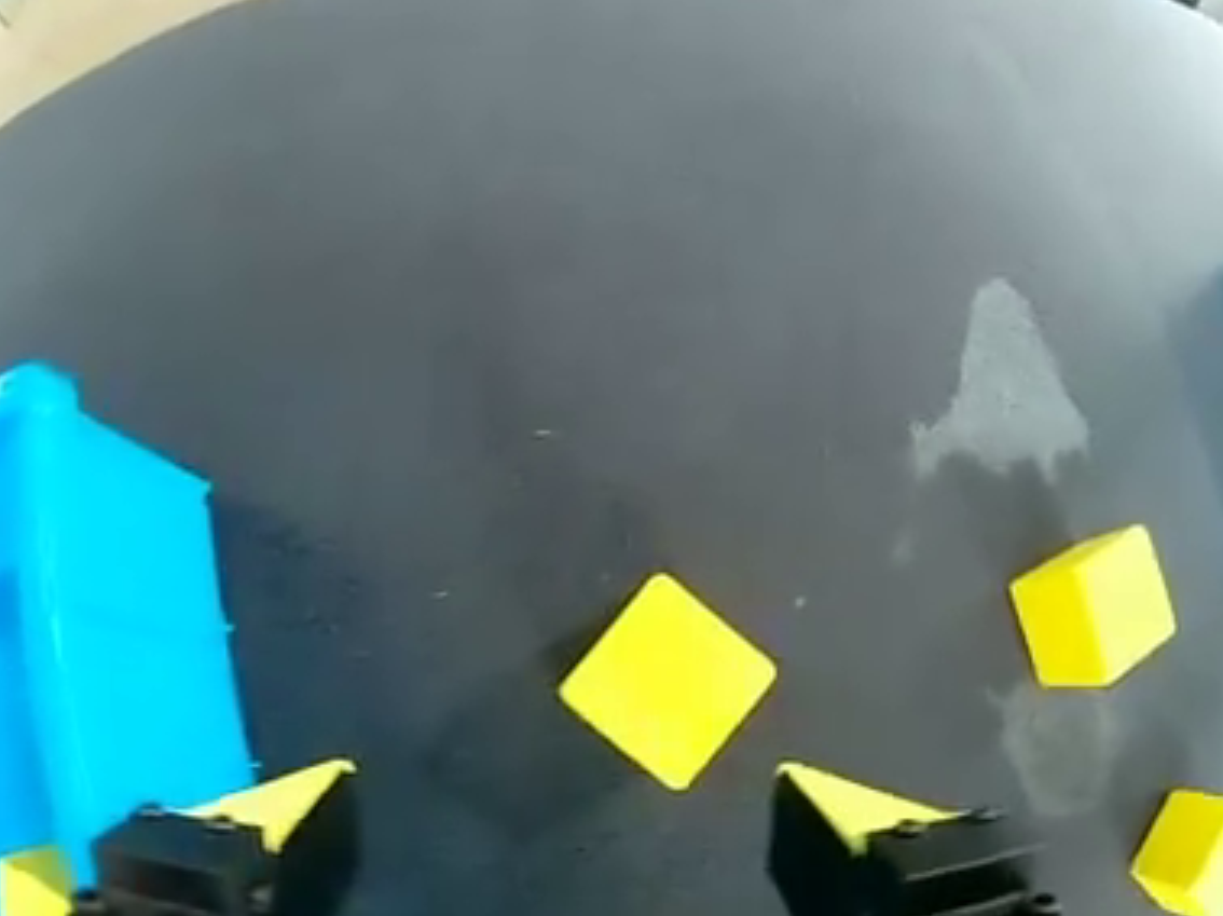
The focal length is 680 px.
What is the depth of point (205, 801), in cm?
11.9
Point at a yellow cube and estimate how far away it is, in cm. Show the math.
Pixel: (668, 678)
Edges: (616, 746), (721, 619)
Size in the image = sqrt((721 - 616)^2 + (746 - 619)^2) = 165 px
True size ≈ 3.0 cm
Distance from the camera = focal length * true size / size in the image = 680 * 3.0 / 165 = 12.4 cm
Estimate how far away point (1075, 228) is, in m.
0.174
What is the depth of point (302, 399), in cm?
16.7
